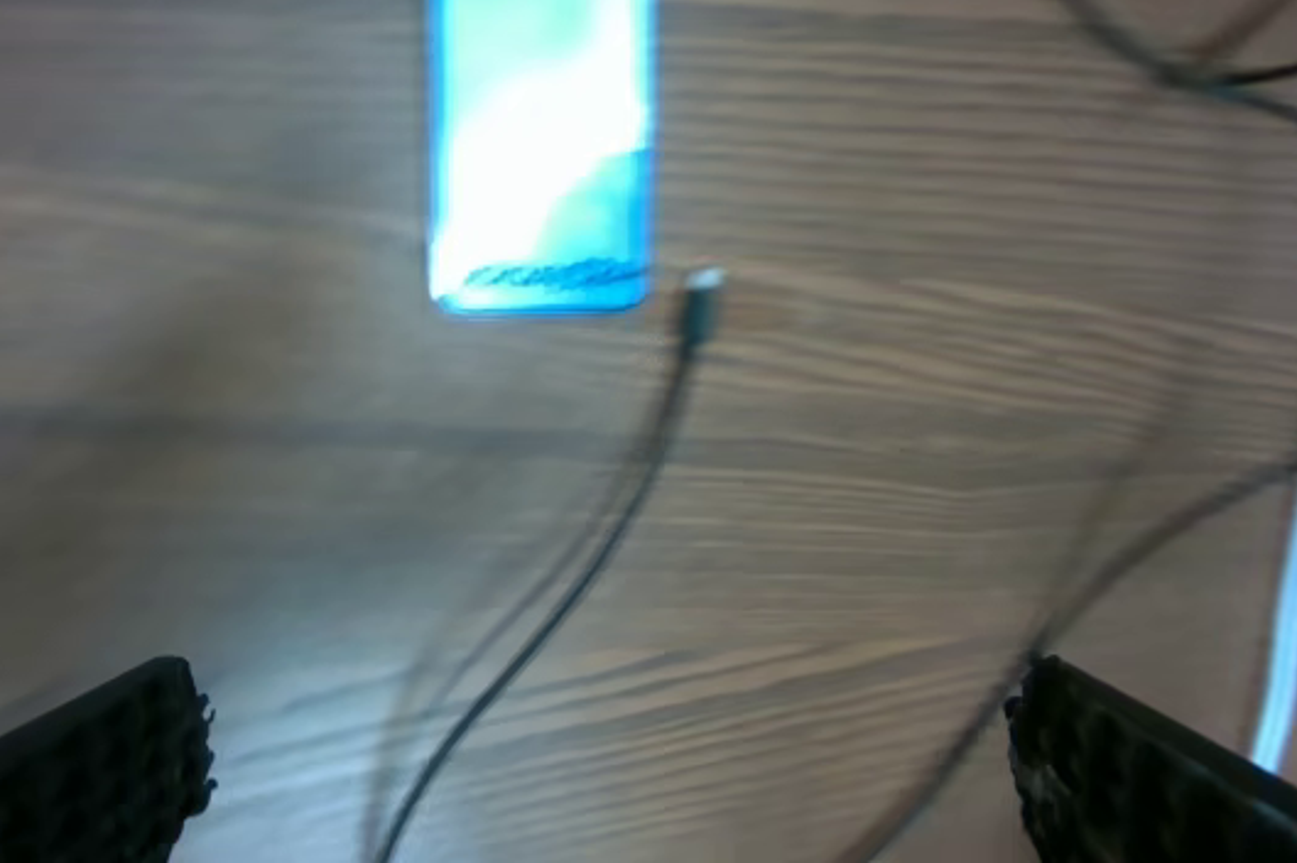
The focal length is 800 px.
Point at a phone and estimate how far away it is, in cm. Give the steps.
Location: (540, 69)
Endpoints: (433, 146), (651, 147)
Span in pixels = sqrt((651 - 433)^2 + (147 - 146)^2) = 218 px
Physical span ≈ 7.7 cm
Distance from the camera = focal length * physical span / span in pixels = 800 * 7.7 / 218 = 28.3 cm
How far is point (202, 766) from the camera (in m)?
0.096
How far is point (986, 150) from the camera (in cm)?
33.7
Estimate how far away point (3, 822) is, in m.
0.063
